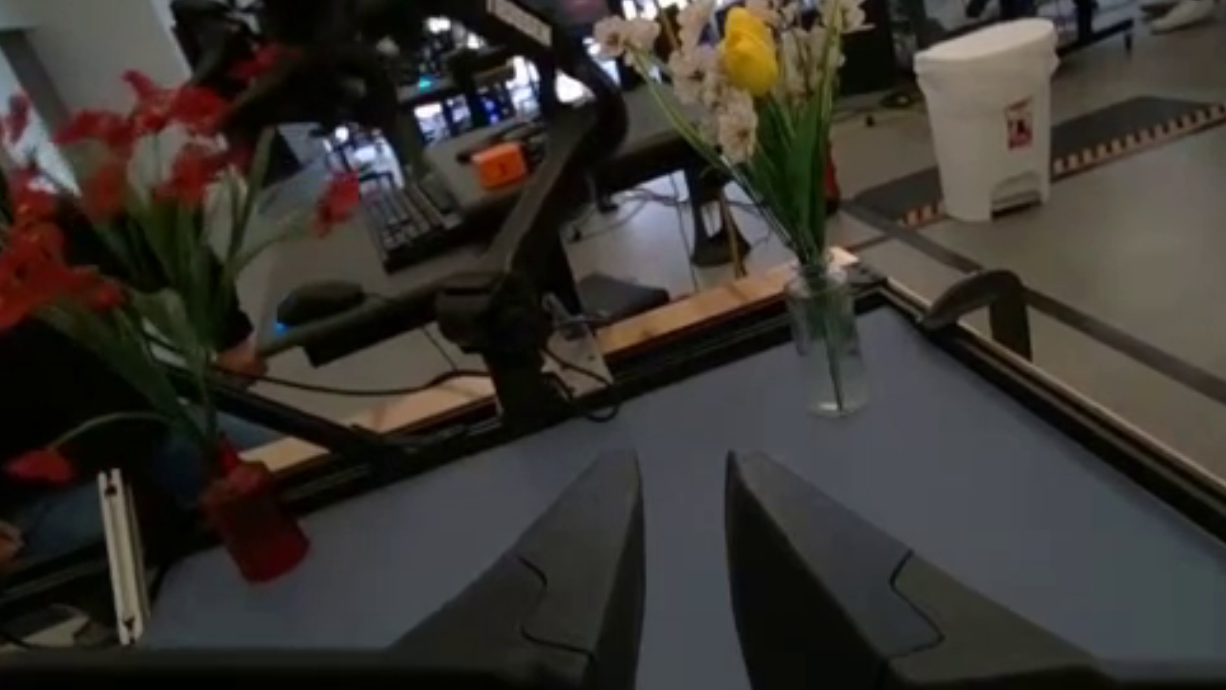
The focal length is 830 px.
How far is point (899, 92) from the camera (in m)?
4.92
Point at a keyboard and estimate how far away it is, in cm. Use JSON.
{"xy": [413, 212], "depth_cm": 127.0}
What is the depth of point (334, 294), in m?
1.10
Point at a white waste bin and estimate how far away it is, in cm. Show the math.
Location: (985, 113)
Edge pixels: (981, 28), (1015, 208)
Size in the image = √((1015 - 981)² + (208 - 28)²) = 183 px
True size ≈ 65.3 cm
Distance from the camera = focal length × true size / size in the image = 830 × 65.3 / 183 = 296.2 cm
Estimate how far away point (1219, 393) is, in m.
1.88
